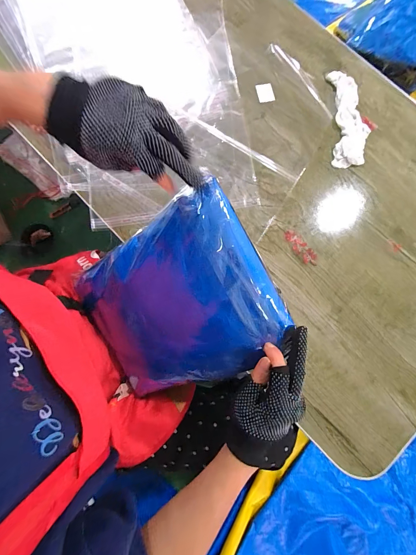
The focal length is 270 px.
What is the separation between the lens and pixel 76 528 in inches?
8.56

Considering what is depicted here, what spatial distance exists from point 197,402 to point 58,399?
248mm

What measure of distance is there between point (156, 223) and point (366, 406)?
16.72 inches

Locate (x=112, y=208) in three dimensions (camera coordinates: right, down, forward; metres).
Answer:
(-0.169, -0.123, 0.485)

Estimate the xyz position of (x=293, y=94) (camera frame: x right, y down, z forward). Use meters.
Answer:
(0.170, -0.360, 0.532)

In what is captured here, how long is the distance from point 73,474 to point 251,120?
0.584 m

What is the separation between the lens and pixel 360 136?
50.5 centimetres

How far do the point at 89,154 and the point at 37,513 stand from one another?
0.312m

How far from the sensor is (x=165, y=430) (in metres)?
0.422

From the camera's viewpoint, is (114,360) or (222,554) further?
(222,554)

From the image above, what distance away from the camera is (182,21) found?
56.4 cm

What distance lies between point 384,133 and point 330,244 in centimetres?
25.2

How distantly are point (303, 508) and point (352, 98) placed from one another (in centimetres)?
88.4

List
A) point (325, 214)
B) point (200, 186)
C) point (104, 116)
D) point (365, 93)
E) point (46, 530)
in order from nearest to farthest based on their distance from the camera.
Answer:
point (46, 530)
point (104, 116)
point (200, 186)
point (325, 214)
point (365, 93)

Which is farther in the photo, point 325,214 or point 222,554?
point 222,554

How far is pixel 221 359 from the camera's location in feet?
1.161

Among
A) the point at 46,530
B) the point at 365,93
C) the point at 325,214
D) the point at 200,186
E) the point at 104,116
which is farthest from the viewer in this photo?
the point at 365,93

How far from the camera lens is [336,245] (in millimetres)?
469

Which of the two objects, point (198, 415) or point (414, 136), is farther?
point (414, 136)

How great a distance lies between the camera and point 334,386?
42.7 centimetres

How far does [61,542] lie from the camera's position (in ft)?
0.661

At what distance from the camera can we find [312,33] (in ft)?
1.826

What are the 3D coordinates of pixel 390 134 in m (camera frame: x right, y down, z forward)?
(0.350, -0.273, 0.513)
